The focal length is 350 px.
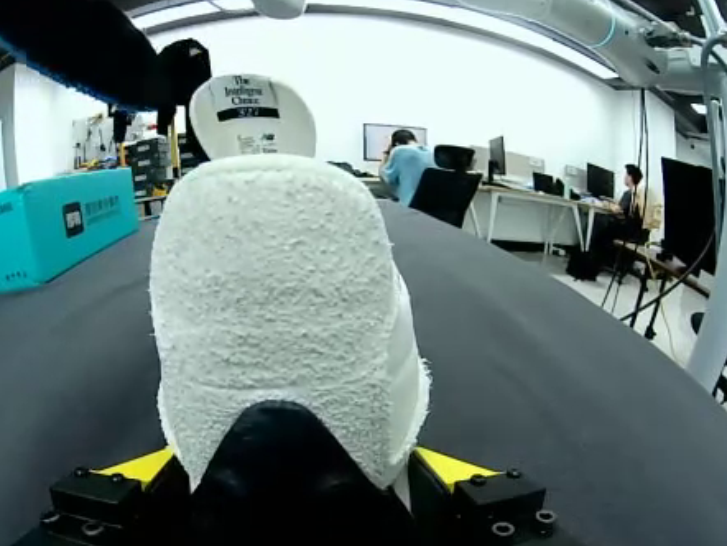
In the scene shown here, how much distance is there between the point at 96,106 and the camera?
248.3 cm

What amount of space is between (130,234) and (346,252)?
0.76m

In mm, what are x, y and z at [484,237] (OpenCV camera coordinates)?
(1245, -384, 3416)

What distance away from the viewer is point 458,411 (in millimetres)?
163

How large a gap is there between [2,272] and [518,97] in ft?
14.04

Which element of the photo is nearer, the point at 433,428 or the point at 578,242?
the point at 433,428

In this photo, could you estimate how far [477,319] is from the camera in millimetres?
271

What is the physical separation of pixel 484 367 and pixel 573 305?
18.3 cm

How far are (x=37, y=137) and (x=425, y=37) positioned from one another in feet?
13.36

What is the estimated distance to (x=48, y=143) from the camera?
2366 mm

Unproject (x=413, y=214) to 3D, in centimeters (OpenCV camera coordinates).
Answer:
(11.6, -13.4, 78.4)

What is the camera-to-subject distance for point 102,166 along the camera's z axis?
2637mm

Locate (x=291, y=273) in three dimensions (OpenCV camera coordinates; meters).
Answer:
(-0.015, 0.000, 0.071)

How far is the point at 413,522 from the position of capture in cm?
8.9

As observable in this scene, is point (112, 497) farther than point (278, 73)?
No

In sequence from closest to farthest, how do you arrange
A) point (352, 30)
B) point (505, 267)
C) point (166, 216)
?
point (166, 216) → point (505, 267) → point (352, 30)

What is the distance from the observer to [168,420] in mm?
71

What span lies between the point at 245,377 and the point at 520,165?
4.06m

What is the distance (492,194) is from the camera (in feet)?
10.14

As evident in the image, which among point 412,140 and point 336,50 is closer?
point 412,140

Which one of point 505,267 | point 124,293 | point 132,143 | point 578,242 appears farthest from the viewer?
point 578,242

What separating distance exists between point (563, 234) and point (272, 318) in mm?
4588

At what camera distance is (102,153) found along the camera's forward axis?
2645 mm
